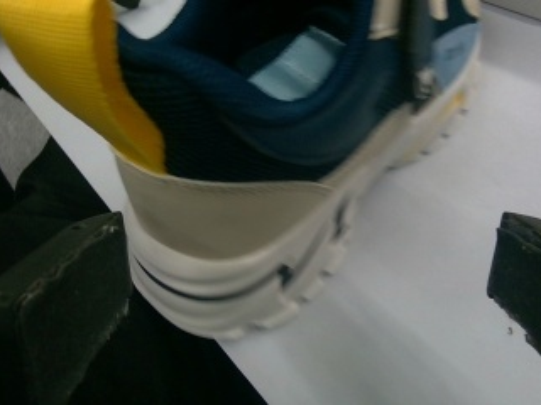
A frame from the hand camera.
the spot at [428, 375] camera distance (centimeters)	12.6
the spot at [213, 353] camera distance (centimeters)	14.4
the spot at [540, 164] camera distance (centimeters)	16.1
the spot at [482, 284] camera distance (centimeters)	13.9
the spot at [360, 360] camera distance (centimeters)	13.1
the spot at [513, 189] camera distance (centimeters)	15.7
